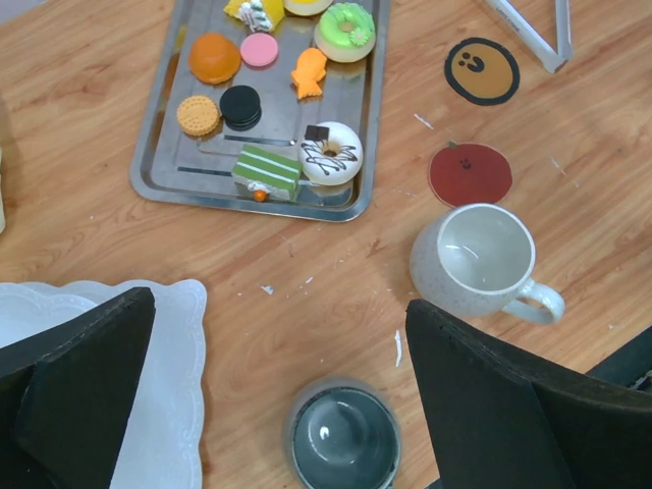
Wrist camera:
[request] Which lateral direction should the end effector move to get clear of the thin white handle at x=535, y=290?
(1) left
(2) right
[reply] 1
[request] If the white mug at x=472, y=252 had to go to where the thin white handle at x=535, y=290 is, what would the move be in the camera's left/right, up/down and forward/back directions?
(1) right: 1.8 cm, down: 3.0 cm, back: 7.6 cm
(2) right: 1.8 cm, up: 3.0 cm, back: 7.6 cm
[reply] 1
